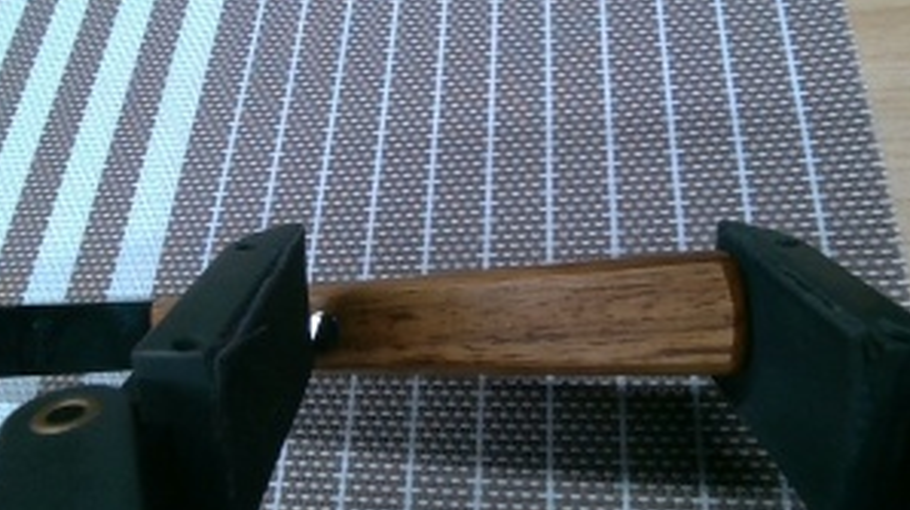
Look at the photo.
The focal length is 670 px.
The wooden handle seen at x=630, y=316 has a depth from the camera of 0.09 metres.
